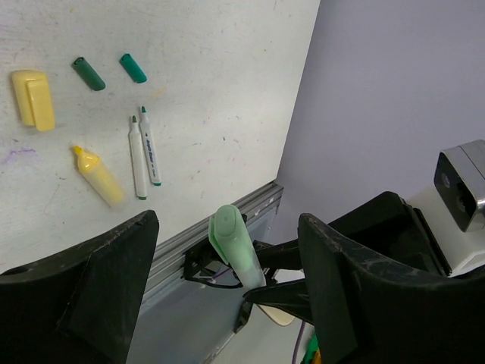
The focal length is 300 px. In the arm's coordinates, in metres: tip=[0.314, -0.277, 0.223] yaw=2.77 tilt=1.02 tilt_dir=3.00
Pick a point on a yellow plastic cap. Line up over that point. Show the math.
Yellow plastic cap: at (31, 85)
Where the gripper would land: (20, 119)
Error right in the picture ≈ 0.015 m
Error up in the picture ≈ 0.025 m
Picture right, in the arm's axes = (cos(yaw), sin(yaw)) = (cos(2.77), sin(2.77)) = (-0.932, 0.363)
Picture up, in the arm's axes = (-sin(yaw), cos(yaw)) = (-0.363, -0.932)
Move = error right × picture right + error up × picture up = 0.015 × (-0.932, 0.363) + 0.025 × (-0.363, -0.932) = (-0.023, -0.018) m
Target = tip + move = (0.314, -0.277) + (-0.023, -0.018) = (0.291, -0.295) m
Distance to move = √((-0.023)² + (-0.018)²) = 0.029 m
Lined up before the move (within 0.02 m)? 0.029 ≥ 0.02, so no
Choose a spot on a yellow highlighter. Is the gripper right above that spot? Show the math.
Yellow highlighter: at (93, 170)
Where the gripper would land: (20, 119)
Error right in the picture ≈ 0.038 m
Error up in the picture ≈ -0.071 m
Picture right, in the arm's axes = (cos(yaw), sin(yaw)) = (cos(2.77), sin(2.77)) = (-0.932, 0.363)
Picture up, in the arm's axes = (-sin(yaw), cos(yaw)) = (-0.363, -0.932)
Move = error right × picture right + error up × picture up = 0.038 × (-0.932, 0.363) + (-0.071) × (-0.363, -0.932) = (-0.010, 0.080) m
Target = tip + move = (0.314, -0.277) + (-0.010, 0.080) = (0.304, -0.197) m
Distance to move = √((-0.010)² + 0.080²) = 0.081 m
Lined up (within 0.02 m)? 0.081 ≥ 0.02, so no
